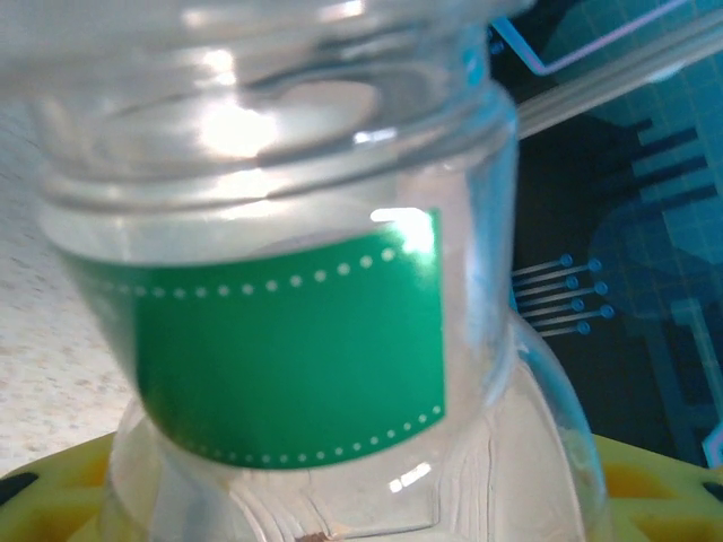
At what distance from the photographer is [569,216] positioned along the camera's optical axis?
710 millimetres

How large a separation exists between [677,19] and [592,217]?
0.918 feet

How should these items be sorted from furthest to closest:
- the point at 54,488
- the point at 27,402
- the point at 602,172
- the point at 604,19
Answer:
the point at 602,172 → the point at 604,19 → the point at 27,402 → the point at 54,488

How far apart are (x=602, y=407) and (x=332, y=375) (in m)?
0.671

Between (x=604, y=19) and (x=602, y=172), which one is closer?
(x=604, y=19)

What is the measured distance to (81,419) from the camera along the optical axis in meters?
0.236

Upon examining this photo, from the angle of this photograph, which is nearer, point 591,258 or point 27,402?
point 27,402

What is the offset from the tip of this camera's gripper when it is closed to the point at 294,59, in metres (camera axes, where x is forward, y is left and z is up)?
(0.115, 0.033, 0.135)

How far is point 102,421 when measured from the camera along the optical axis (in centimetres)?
24.2

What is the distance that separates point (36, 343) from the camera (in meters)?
0.229

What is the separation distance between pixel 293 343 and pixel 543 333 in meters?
0.682

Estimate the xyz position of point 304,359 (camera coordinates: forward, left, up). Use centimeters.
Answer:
(12.8, 1.7, -2.6)

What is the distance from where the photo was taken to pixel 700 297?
23.31 inches

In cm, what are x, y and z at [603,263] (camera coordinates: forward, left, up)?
(67.3, -37.3, 1.0)

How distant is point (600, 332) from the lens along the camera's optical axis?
670 millimetres

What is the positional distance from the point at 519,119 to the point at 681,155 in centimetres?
24.6

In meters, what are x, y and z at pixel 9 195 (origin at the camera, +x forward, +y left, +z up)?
(0.237, 0.191, 0.041)

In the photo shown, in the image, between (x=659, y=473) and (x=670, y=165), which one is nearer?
(x=659, y=473)

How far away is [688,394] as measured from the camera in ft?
1.948

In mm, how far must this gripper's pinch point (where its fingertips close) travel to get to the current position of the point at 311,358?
40

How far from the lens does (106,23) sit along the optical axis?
0.634ft

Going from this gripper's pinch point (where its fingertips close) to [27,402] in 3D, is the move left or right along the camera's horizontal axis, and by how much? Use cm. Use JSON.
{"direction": "left", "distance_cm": 17.0}

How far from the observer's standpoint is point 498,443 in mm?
78

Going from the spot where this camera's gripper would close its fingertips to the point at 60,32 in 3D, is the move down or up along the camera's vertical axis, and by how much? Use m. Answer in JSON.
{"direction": "up", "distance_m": 0.136}

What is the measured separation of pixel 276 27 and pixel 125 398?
218mm

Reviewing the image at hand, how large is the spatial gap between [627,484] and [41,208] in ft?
0.962

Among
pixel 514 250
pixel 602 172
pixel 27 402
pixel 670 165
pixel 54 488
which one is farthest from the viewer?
pixel 514 250
